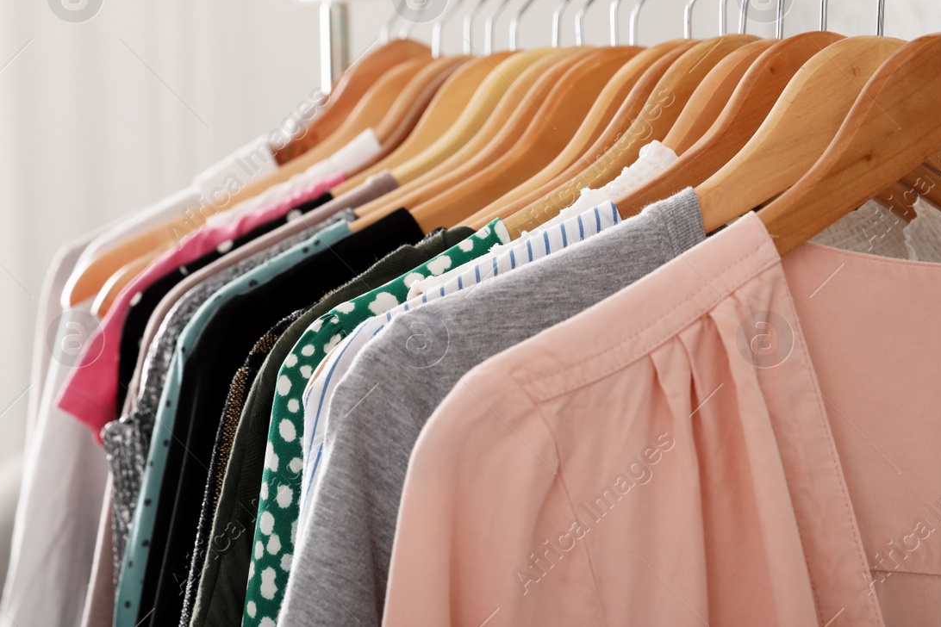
The range from the camera to the pink shirt sleeve is 138.6 cm.
The distance from the camera to pixel (690,303) is 103.3 cm.
Pixel (641,408) sits 102.5 cm from the camera.
